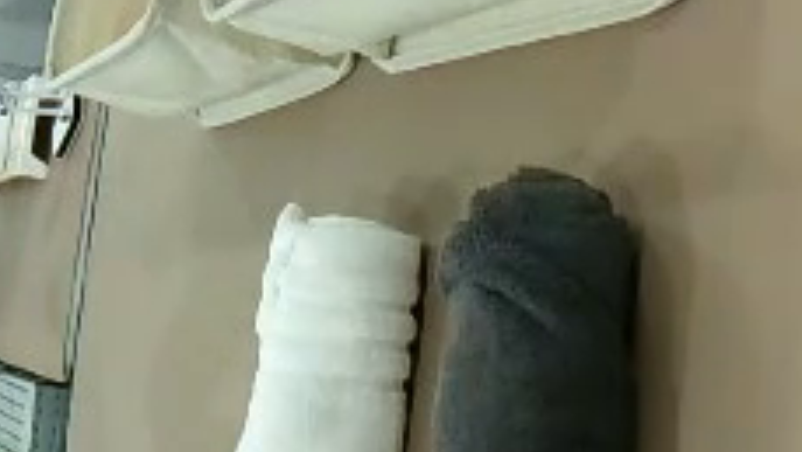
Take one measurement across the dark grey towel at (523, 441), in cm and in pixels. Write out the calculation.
Real size ≈ 7.7 cm
Edges: (435, 434), (631, 451)
Apparent size = sqrt((631 - 435)^2 + (451 - 434)^2) = 197 px
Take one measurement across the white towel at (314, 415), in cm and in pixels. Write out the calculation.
Real size ≈ 7.9 cm
Edges: (250, 407), (403, 427)
Apparent size = sqrt((403 - 250)^2 + (427 - 407)^2) = 154 px
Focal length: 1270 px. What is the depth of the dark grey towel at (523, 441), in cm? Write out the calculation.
Distance = focal length * real size / apparent size = 1270 * 7.7 / 197 = 49.6 cm
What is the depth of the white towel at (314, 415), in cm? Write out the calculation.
Distance = focal length * real size / apparent size = 1270 * 7.9 / 154 = 65.1 cm
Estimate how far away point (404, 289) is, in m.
0.647
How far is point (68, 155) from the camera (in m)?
2.240
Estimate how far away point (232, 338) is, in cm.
90.7
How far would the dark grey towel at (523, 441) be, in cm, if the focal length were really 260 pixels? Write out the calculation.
Distance = focal length * real size / apparent size = 260 * 7.7 / 197 = 10.2 cm
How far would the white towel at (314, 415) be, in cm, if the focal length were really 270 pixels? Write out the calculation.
Distance = focal length * real size / apparent size = 270 * 7.9 / 154 = 13.9 cm
